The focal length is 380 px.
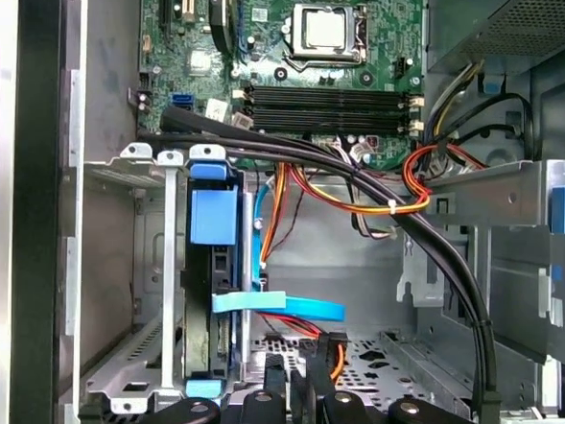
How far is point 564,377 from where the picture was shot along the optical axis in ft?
0.624

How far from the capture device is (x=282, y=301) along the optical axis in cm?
17.7

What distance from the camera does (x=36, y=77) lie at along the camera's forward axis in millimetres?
162

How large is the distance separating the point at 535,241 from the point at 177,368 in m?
0.194

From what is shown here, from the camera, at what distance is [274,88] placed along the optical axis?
32.2cm

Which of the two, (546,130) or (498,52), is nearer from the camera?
(498,52)

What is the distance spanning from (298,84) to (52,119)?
21.4 centimetres

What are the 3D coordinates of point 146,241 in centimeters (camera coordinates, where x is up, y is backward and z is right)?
(-2.6, -32.9, -12.0)

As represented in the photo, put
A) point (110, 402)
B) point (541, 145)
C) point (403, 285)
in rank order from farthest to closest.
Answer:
point (541, 145) → point (403, 285) → point (110, 402)

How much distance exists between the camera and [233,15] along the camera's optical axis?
28.4 cm

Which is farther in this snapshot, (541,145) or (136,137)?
(541,145)

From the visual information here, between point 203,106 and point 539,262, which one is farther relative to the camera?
point 203,106

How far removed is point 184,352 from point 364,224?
0.535ft

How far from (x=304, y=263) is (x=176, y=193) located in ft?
0.590

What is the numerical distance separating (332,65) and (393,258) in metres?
0.180

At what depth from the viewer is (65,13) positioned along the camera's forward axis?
0.168 metres

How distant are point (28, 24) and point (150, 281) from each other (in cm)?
21.9

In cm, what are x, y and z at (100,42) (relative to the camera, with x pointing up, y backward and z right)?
(10.8, -23.9, -11.6)

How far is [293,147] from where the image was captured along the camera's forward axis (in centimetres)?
26.2

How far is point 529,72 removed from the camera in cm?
35.6

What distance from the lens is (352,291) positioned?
1.131 feet

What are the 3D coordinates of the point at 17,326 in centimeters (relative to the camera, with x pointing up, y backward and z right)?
(-5.0, -15.9, -11.5)

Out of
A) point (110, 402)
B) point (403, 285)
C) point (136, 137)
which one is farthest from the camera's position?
point (136, 137)
